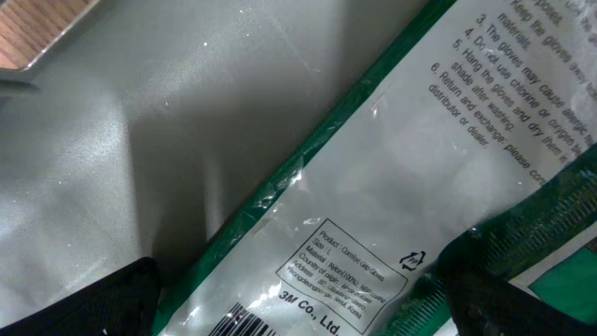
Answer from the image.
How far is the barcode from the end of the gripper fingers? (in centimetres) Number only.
2.2
